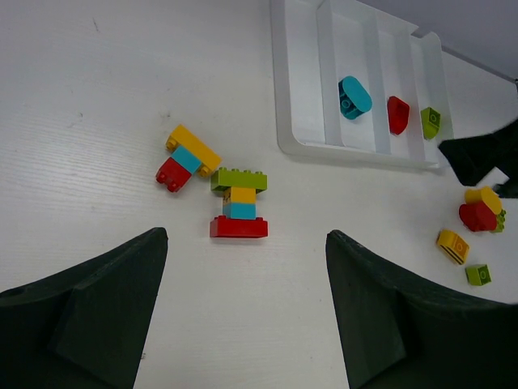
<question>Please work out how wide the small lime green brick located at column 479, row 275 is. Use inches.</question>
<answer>Looks like 1.5 in.</answer>
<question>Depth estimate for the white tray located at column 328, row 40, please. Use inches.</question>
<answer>Close to 19.4 in.</answer>
